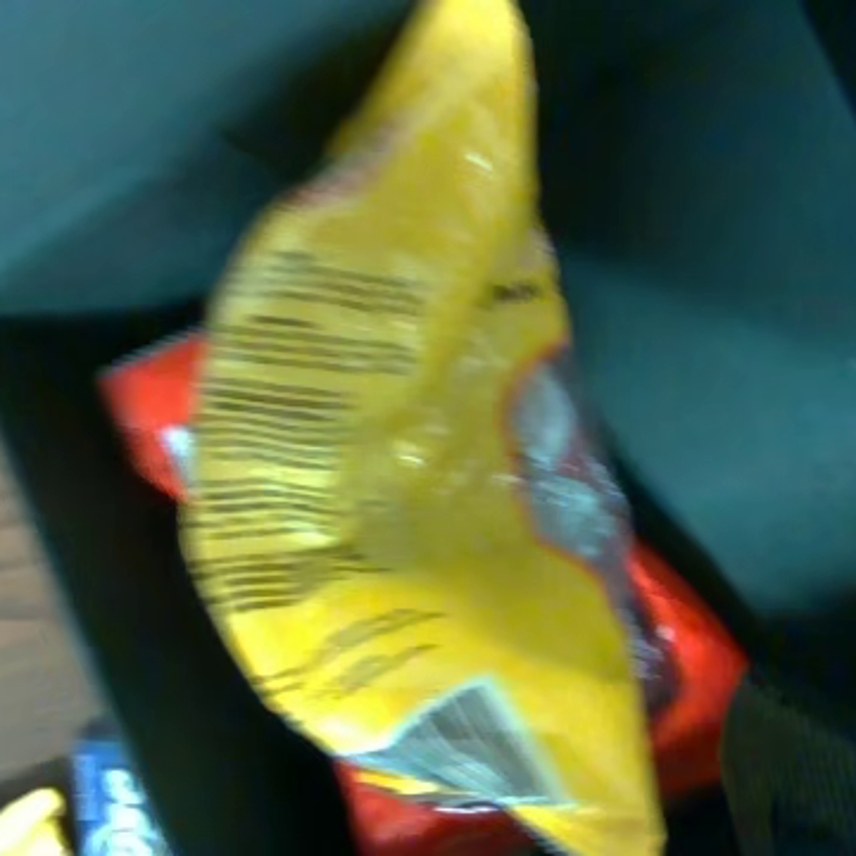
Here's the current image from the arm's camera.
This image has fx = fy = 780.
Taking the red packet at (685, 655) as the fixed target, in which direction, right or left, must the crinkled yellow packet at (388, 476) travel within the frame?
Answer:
right
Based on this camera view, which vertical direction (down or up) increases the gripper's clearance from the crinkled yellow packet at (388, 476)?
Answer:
down
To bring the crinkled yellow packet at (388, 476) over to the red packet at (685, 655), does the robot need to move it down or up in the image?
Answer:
down
